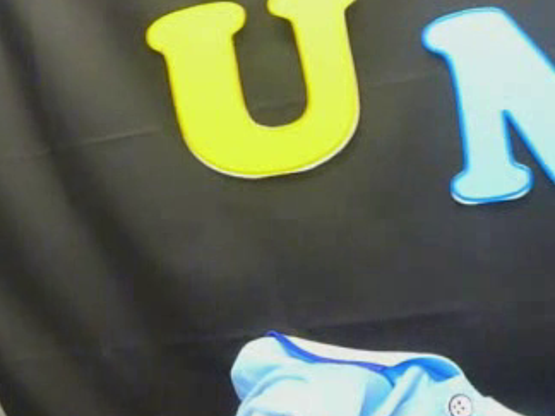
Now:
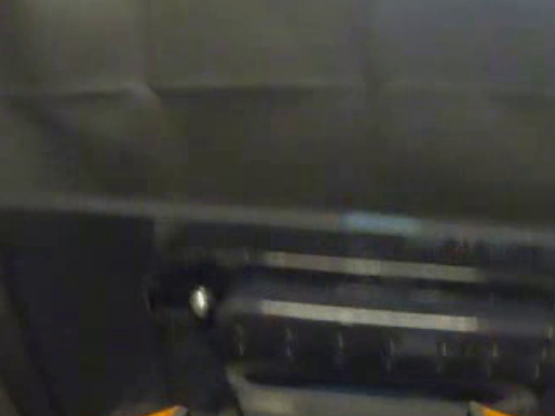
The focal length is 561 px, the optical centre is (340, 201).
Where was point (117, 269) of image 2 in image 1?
out of view
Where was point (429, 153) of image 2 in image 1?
[542, 349]
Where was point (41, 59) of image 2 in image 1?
[192, 309]
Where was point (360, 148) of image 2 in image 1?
[487, 354]
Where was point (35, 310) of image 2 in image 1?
out of view
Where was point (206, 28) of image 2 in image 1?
[339, 275]
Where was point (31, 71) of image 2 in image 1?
[185, 319]
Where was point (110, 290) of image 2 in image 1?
out of view
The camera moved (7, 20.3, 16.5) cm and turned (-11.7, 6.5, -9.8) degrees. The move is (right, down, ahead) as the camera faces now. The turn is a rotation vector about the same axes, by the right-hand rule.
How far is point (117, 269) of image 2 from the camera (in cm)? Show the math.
Same point in image 1: out of view, so can't triangulate
Depth by eye: about 79.4 cm
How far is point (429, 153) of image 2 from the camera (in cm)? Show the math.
Same point in image 1: (542, 349)
Lens distortion: too large to triangulate
Depth by eye: about 70.0 cm
